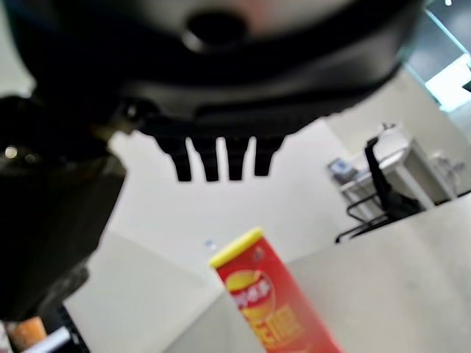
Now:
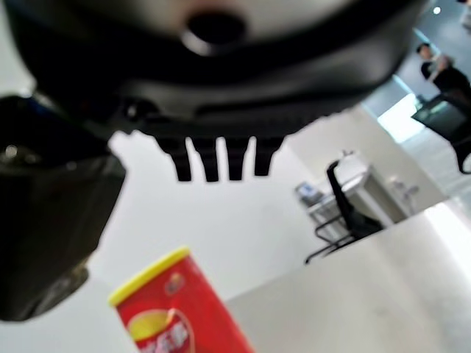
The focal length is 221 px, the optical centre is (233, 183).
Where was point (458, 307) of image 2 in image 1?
out of view
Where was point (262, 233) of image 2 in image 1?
[294, 209]
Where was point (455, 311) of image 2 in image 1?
out of view
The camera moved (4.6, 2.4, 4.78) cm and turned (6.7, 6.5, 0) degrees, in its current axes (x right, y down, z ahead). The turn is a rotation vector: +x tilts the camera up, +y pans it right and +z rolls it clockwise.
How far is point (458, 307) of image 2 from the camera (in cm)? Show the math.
Match in image 1: out of view, so can't triangulate
Estimated depth ≈ 25.9 cm
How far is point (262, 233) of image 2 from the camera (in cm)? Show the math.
Match in image 1: (294, 209)
Lens distortion: small
Corrected for the turn = (294, 209) rotated by (-6.7, -6.5, 0) degrees = (269, 235)
Disparity in x = 269 - 262 = 7 px, too small to triangulate
Estimated depth ≈ 126.3 cm
